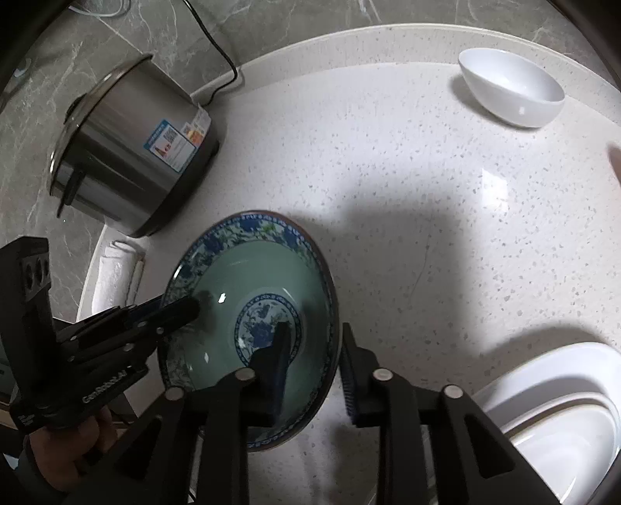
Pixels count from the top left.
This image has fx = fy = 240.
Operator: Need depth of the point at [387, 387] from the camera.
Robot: 70 mm
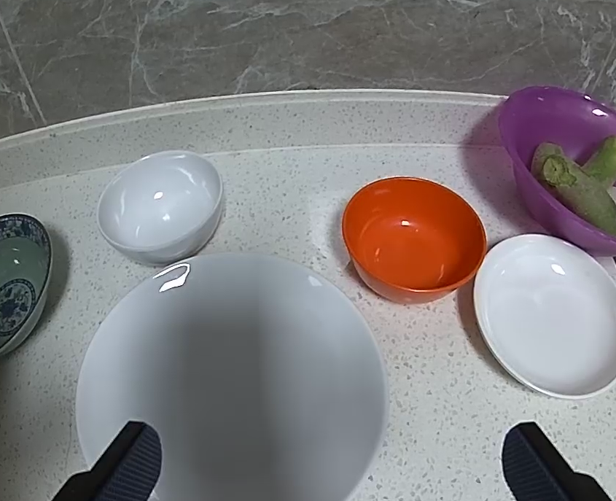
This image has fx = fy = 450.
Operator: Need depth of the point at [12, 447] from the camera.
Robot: 269 mm
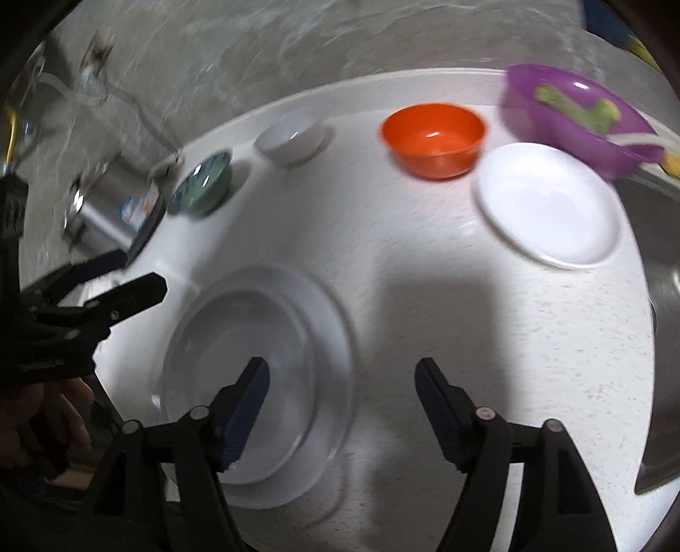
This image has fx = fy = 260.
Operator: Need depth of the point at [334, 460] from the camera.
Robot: 159 mm
